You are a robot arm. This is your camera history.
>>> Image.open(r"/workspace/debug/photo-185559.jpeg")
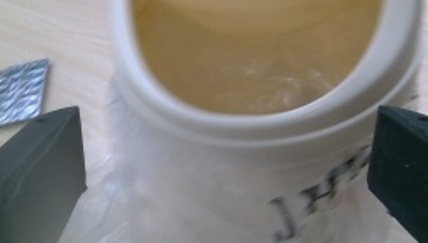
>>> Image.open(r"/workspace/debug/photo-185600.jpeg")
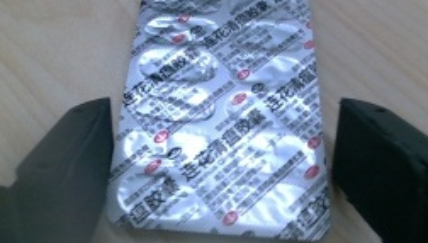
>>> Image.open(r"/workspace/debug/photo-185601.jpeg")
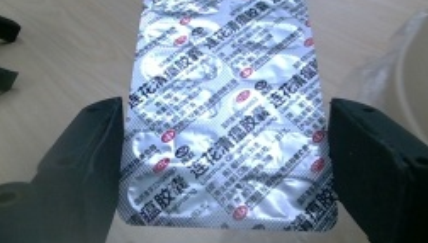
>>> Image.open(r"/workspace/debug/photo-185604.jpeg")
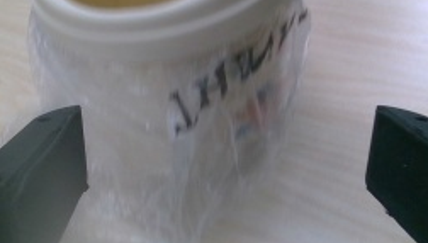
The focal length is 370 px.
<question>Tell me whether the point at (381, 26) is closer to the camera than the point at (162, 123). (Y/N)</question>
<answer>N.</answer>
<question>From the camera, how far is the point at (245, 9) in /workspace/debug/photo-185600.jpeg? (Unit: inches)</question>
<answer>About 5 in from the camera.</answer>
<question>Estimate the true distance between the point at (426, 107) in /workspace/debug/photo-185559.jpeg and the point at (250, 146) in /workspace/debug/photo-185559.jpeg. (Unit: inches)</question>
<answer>Just about 9 in.</answer>
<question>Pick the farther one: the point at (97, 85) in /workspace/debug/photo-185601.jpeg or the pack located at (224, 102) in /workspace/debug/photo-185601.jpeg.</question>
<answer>The point at (97, 85) in /workspace/debug/photo-185601.jpeg is deeper.</answer>
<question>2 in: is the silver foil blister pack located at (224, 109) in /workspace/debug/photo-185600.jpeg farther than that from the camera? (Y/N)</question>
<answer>Y.</answer>
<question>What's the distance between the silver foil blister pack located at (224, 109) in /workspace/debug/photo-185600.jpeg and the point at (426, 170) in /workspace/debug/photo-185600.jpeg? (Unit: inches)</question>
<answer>Estimated: 2 in.</answer>
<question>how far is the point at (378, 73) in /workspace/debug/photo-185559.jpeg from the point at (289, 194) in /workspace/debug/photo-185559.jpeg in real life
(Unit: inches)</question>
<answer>I'd say 2 in.</answer>
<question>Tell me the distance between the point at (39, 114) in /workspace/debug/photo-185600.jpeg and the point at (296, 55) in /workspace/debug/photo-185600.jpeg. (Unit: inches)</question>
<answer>~3 in</answer>
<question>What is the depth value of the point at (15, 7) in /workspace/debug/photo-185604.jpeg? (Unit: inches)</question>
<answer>It's roughly 16 in from the lens.</answer>
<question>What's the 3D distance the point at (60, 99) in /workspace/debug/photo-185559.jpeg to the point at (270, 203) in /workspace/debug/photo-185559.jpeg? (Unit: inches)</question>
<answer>Around 11 in.</answer>
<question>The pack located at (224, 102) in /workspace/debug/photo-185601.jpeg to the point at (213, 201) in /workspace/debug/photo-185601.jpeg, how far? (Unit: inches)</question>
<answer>My estimate is 1 in.</answer>
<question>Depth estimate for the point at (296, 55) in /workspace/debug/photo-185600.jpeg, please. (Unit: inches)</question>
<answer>The point at (296, 55) in /workspace/debug/photo-185600.jpeg sits about 4 in away.</answer>
